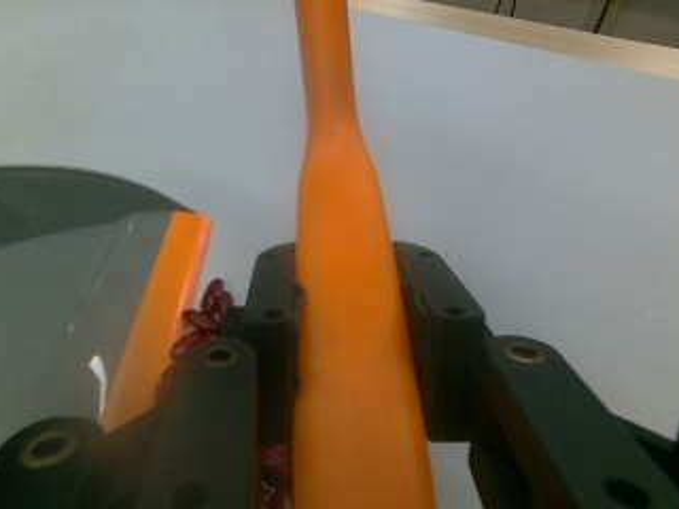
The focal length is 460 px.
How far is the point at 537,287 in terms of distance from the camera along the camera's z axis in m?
0.181

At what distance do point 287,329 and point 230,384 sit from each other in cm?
1.7

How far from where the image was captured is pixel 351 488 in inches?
2.79

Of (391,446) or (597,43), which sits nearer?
(391,446)

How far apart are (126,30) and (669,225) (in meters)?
0.367

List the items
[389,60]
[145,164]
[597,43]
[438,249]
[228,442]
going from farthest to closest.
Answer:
[597,43]
[389,60]
[145,164]
[438,249]
[228,442]

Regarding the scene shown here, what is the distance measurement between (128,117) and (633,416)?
271 millimetres

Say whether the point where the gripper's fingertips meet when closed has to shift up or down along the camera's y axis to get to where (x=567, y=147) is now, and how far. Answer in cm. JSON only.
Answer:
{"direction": "up", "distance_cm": 6.1}

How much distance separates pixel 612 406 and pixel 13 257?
0.760 feet

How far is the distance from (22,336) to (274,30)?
274 millimetres

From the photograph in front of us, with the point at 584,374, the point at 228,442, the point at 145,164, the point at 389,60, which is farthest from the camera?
the point at 389,60

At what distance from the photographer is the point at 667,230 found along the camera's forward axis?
0.670ft

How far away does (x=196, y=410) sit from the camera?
6.0 centimetres

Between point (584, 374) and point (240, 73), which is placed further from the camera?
point (240, 73)

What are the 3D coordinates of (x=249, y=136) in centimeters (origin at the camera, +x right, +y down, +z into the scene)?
(-4.9, -6.4, 24.6)

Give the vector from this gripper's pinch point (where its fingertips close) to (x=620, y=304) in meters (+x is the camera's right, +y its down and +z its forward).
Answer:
(0.103, 0.012, 0.064)

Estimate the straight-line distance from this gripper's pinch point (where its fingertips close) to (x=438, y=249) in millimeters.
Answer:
90

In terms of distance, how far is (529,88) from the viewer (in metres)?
0.284

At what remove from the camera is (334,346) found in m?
0.088

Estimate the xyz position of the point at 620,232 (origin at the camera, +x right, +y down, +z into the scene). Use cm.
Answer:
(11.8, -0.9, 20.3)

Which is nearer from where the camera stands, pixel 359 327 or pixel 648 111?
pixel 359 327

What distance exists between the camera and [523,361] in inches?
2.79

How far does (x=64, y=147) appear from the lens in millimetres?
236

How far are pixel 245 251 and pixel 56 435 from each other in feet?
0.440

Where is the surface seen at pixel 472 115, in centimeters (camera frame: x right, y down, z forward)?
(7.3, -7.7, 26.2)

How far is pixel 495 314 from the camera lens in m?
0.172

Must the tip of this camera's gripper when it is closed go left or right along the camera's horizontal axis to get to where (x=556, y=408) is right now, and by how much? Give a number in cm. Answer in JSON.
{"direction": "right", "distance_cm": 2.8}
